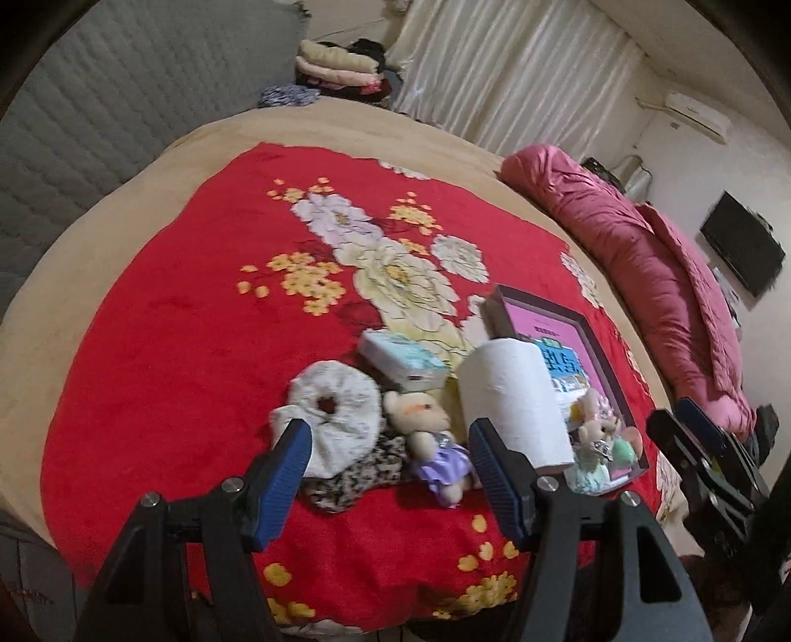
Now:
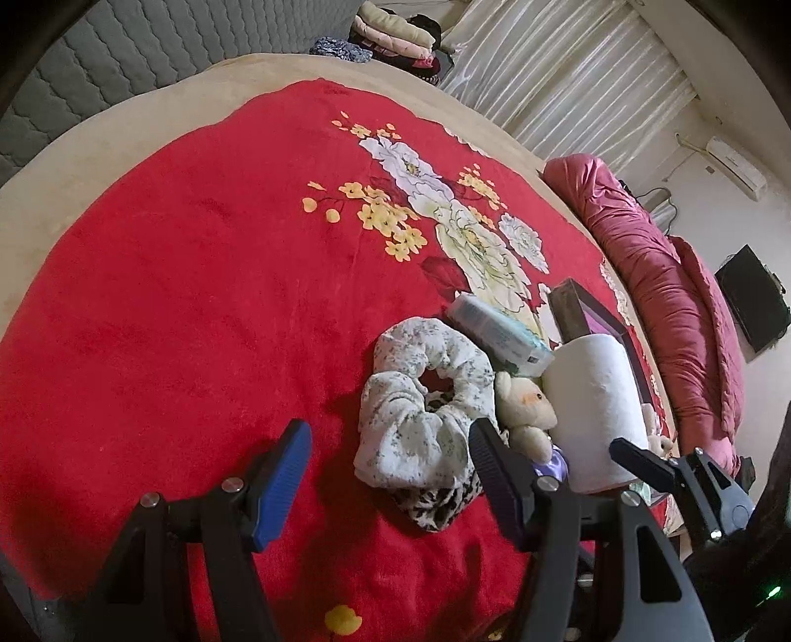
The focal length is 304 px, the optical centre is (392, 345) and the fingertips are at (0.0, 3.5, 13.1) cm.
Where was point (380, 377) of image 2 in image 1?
[279, 410]
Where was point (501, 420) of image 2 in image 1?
[395, 428]
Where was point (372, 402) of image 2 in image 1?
[273, 426]
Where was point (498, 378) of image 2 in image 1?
[385, 396]
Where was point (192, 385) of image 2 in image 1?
[172, 430]
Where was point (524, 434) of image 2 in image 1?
[413, 439]
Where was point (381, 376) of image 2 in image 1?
[280, 409]
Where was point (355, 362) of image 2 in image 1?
[276, 400]
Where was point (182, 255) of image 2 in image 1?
[157, 345]
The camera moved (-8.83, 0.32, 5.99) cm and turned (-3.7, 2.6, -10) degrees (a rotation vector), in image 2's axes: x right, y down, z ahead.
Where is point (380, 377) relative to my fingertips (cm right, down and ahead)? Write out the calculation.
Same point in image 1: (279, 410)
Lens distortion: too large to triangulate
Depth by eye ≈ 13.3 cm
Right of the camera = (x − centre x) × depth ÷ focal length = (380 − 392) × 13.3 ÷ 304 = -0.5 cm
Down from the camera = (y − centre y) × depth ÷ focal length = (377 − 345) × 13.3 ÷ 304 = 1.4 cm
From the fingertips = (right, down, depth) − fingertips = (-0.5, 1.4, 13.3) − (0.0, 3.5, 13.1) = (-0.5, -2.1, 0.2) cm
Between the fingers? no
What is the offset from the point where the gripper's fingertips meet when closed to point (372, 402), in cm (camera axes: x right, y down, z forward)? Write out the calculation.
Same point in image 1: (273, 426)
Lens distortion: too large to triangulate
Depth by eye ≈ 12.9 cm
Right of the camera = (x − centre x) × depth ÷ focal length = (372 − 392) × 12.9 ÷ 304 = -0.8 cm
Down from the camera = (y − centre y) × depth ÷ focal length = (402 − 345) × 12.9 ÷ 304 = 2.4 cm
From the fingertips = (right, down, depth) − fingertips = (-0.8, 2.4, 12.9) − (0.0, 3.5, 13.1) = (-0.8, -1.1, -0.2) cm
Between the fingers? yes
